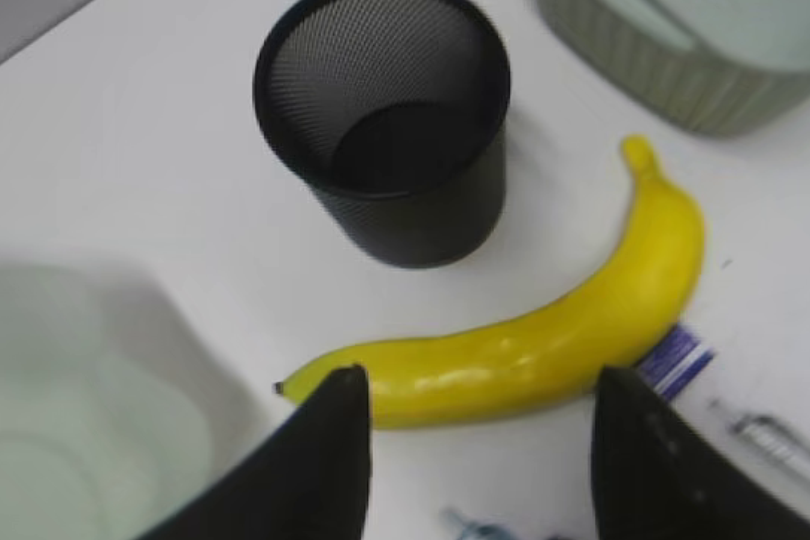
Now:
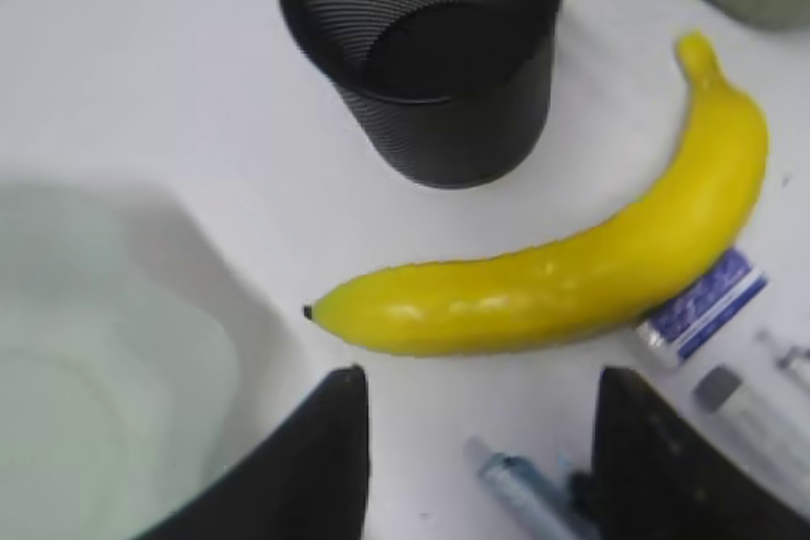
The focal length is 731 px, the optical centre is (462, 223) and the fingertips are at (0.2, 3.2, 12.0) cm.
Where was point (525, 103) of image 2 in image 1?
[482, 192]
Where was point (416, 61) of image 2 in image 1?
[384, 153]
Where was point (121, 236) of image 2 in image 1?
[99, 314]
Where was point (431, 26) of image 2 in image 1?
[397, 122]
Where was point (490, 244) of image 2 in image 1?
[450, 322]
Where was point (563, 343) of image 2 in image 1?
[524, 414]
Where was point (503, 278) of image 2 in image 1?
[463, 353]
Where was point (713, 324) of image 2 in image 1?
[667, 393]
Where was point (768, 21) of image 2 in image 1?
[705, 131]
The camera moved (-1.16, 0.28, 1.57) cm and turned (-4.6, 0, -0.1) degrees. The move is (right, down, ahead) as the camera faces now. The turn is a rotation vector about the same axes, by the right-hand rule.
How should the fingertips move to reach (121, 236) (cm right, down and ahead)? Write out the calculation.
Match in image 1: (99, 314)
Lens distortion: too large to triangulate
Estimated depth ≈ 25.2 cm
Right of the camera ≈ -11.6 cm
Down from the camera ≈ 0.4 cm
Offset = (right, down, depth) - fingertips = (-11.6, 0.4, 25.2) - (0.2, 3.2, 12.0) = (-11.8, -2.8, 13.2) cm
Between the fingers? no
